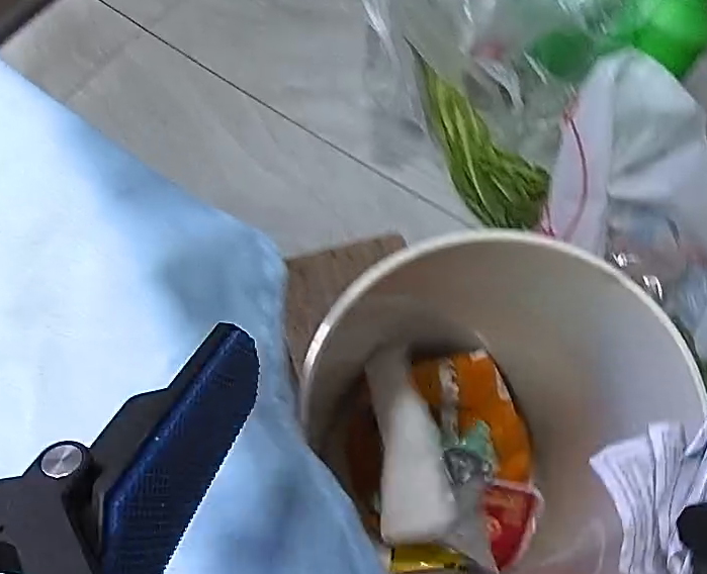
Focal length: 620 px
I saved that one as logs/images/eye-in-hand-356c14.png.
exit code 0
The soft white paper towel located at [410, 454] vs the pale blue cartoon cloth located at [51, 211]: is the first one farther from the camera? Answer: yes
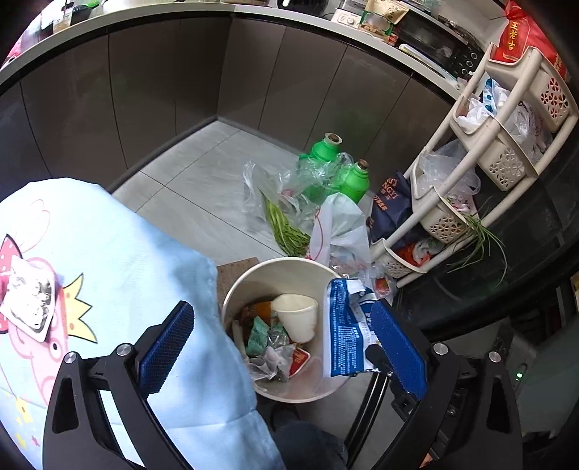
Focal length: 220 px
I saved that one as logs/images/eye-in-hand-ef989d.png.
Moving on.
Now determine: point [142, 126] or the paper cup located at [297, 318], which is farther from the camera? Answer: point [142, 126]
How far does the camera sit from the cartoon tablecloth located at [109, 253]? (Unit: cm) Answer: about 15.2 centimeters
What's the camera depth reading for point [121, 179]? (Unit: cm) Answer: about 80.2 centimeters
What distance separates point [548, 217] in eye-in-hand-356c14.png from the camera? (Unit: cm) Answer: about 73.5 centimeters
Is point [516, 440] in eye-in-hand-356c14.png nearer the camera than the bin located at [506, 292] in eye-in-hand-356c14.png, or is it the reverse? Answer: the bin located at [506, 292] in eye-in-hand-356c14.png
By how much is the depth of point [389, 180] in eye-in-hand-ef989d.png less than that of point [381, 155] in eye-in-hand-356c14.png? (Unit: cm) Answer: 13.0 centimeters
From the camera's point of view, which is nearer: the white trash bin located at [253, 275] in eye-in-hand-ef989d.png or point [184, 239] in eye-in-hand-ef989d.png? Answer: the white trash bin located at [253, 275] in eye-in-hand-ef989d.png
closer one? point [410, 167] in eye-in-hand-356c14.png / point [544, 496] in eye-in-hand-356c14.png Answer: point [544, 496] in eye-in-hand-356c14.png
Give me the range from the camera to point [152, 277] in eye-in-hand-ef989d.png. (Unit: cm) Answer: about 15.6 centimeters
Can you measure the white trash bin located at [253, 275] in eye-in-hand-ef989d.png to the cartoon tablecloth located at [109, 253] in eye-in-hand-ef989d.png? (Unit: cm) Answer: about 18.8 centimeters
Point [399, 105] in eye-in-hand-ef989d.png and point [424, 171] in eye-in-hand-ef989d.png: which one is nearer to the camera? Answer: point [424, 171] in eye-in-hand-ef989d.png
